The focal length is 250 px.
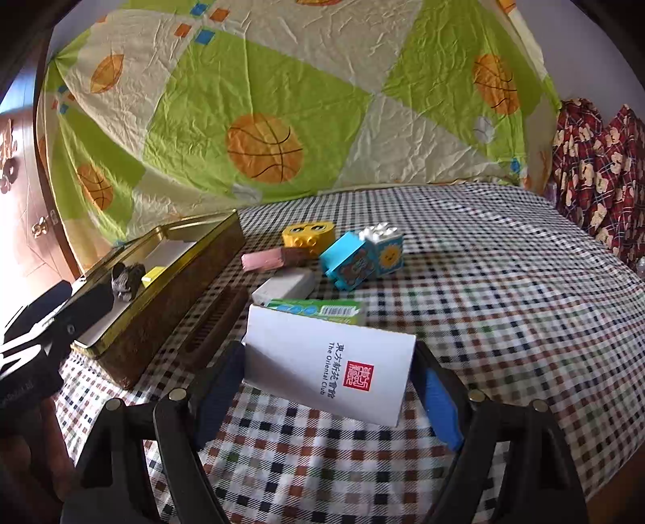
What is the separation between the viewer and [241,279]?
27.4 cm

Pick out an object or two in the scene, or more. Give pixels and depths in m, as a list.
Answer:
- green pack (319, 310): 0.170 m
- white card box (329, 365): 0.097 m
- white eraser (288, 285): 0.211 m

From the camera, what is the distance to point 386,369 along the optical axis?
0.090 m

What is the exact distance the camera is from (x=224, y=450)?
0.111 meters

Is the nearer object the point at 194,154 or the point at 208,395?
the point at 208,395

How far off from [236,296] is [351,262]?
0.110 meters

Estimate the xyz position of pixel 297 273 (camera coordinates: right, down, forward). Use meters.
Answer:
(-0.025, -0.004, 0.223)

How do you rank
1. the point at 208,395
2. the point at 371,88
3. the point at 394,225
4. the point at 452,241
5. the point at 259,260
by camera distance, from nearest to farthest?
the point at 208,395 → the point at 259,260 → the point at 452,241 → the point at 394,225 → the point at 371,88

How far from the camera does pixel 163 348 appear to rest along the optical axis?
190mm

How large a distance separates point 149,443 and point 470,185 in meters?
0.636

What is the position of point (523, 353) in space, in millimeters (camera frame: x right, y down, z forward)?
(141, 54, 128)

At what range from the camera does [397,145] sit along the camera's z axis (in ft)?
1.442

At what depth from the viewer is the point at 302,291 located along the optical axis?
0.217 m

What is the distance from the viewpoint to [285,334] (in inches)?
4.14

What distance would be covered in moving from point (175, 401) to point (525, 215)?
492 millimetres

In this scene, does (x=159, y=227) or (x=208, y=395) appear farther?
(x=159, y=227)

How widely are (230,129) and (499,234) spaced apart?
1.685ft

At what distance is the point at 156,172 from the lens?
460 mm
